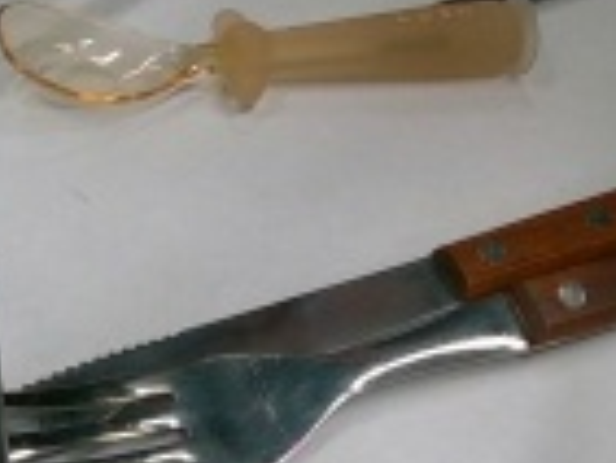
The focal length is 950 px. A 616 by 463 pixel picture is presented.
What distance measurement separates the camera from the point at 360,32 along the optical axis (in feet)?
0.76

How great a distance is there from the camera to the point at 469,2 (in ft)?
0.79

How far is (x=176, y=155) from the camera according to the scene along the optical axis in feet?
0.69

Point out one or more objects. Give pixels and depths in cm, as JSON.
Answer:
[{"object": "steak knife", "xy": [482, 268], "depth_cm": 18.3}, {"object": "fork", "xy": [220, 399], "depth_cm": 16.4}, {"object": "translucent amber baby spoon", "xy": [286, 54], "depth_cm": 22.6}]

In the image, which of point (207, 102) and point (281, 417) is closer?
point (281, 417)

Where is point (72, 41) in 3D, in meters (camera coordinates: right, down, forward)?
(-0.056, -0.046, 0.234)

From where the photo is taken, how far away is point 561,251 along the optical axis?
18.7 cm

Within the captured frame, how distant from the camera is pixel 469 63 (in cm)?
23.4

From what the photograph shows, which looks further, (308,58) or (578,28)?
(578,28)

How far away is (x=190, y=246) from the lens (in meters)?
0.19

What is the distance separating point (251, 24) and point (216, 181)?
0.04 m

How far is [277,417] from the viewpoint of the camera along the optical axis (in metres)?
0.16

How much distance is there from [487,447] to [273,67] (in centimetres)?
10.4

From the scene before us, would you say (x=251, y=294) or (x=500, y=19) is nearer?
(x=251, y=294)

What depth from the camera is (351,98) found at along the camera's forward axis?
9.13 inches

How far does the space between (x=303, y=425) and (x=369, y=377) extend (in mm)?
15

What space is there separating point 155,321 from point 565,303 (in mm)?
78

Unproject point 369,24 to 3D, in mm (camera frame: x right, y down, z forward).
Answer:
(15, -51, 232)
